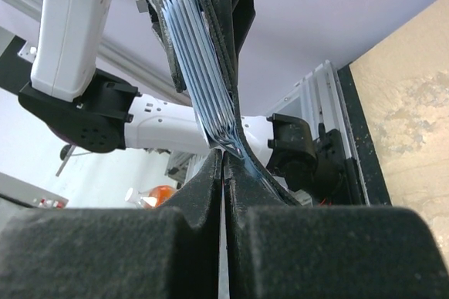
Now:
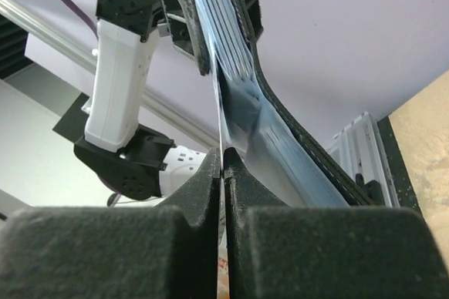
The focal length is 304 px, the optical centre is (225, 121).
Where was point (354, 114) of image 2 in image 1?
[316, 61]
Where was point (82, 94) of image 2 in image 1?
[16, 37]
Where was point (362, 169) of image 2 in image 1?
[323, 117]
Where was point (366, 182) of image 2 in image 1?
[327, 131]
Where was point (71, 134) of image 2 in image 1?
[10, 82]
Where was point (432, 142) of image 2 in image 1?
[390, 92]
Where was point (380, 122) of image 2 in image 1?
[341, 70]
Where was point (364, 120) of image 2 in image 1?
[325, 68]
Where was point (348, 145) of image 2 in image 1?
[309, 93]
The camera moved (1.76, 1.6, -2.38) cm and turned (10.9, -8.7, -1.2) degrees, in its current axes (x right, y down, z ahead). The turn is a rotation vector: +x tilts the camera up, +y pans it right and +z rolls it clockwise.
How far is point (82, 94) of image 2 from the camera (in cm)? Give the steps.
Match in image 1: (16, 37)
Lens distortion: small
Without the rotation = (16, 37) rotated by (-10.9, 8.7, 1.2) degrees = (84, 98)
Parallax in y = 98 − 94 = 4 px, too small to triangulate
Estimated depth ≈ 119.6 cm
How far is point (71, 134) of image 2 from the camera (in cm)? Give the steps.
Match in image 1: (10, 82)
Lens distortion: small
Without the rotation = (10, 82) rotated by (-10.9, 8.7, 1.2) degrees = (74, 137)
Parallax in x = 74 − 71 = 3 px, too small to triangulate
Estimated depth ≈ 115.1 cm
